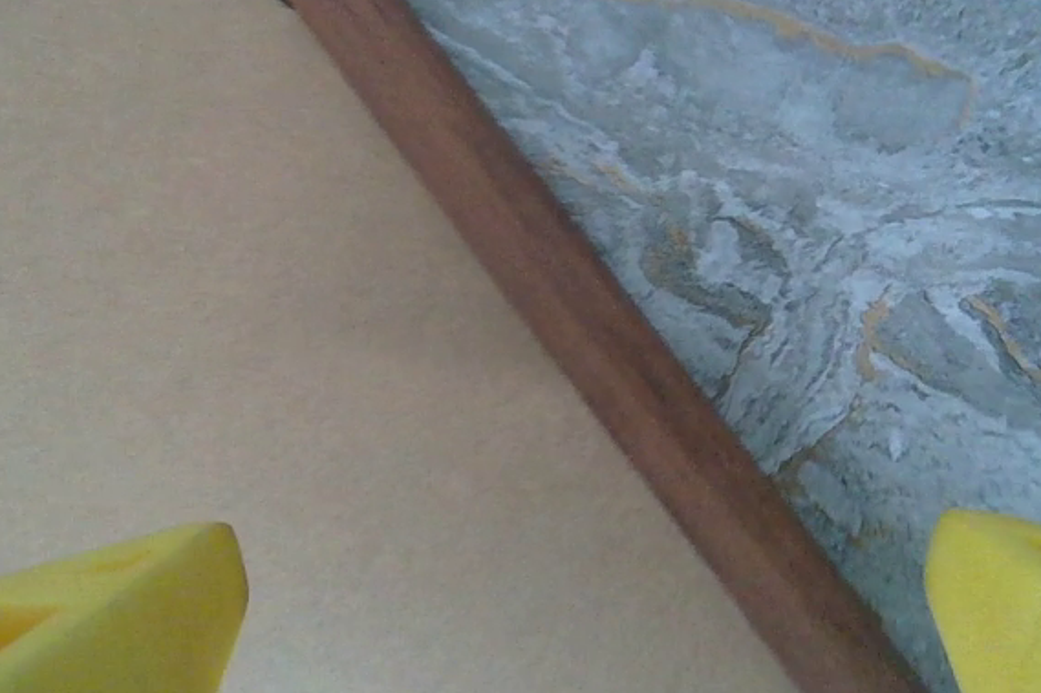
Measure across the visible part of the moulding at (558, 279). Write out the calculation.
True size ≈ 1.7 cm
Endpoints: (518, 310), (595, 252)
Size in pixels = √((595 − 518)² + (310 − 252)²) = 96 px
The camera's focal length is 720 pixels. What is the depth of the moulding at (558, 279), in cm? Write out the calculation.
Depth = focal length × true size / size in pixels = 720 × 1.7 / 96 = 12.8 cm
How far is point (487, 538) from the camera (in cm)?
13.7
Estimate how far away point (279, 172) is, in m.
0.14
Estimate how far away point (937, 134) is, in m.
0.12
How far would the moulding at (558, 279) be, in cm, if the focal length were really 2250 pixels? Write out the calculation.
Depth = focal length × true size / size in pixels = 2250 × 1.7 / 96 = 39.8 cm
